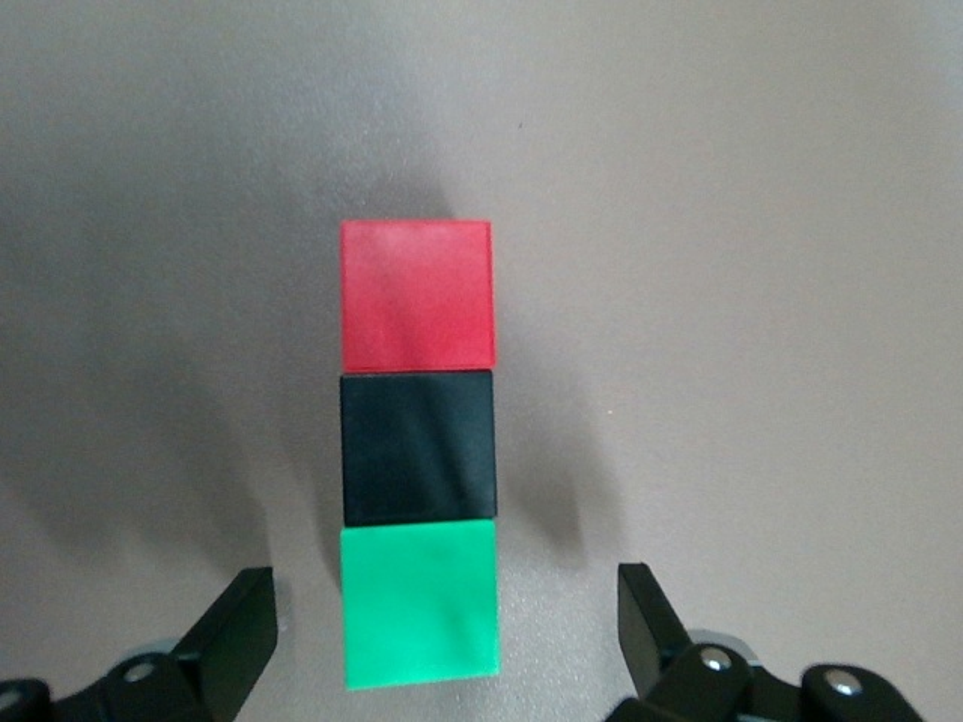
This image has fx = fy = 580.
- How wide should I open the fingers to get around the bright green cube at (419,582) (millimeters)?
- About 33 millimeters
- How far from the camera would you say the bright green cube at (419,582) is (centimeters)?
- About 12.5 centimeters
